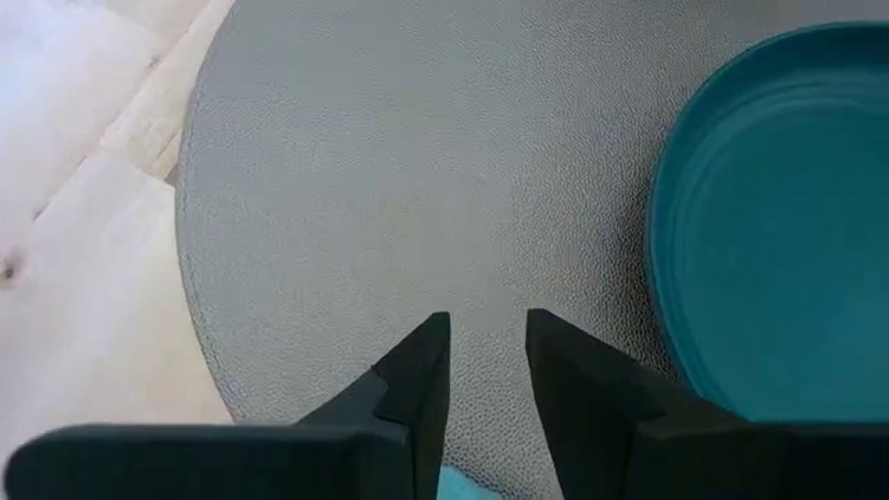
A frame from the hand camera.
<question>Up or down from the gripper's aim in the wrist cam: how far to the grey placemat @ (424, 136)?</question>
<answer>Up by 3.7 cm</answer>
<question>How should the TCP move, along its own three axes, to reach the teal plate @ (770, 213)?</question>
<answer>Right by 12.3 cm; up by 0.9 cm; forward by 8.3 cm</answer>
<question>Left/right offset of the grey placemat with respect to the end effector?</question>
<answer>Left by 2.1 cm</answer>
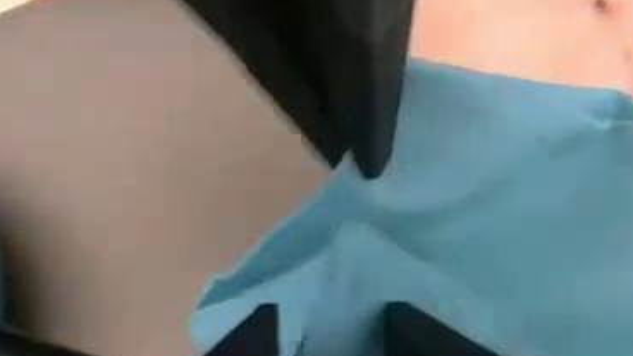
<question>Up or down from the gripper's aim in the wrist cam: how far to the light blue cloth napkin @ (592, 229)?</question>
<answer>Up by 0.1 cm</answer>
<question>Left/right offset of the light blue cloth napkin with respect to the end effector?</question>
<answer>Right by 7.7 cm</answer>
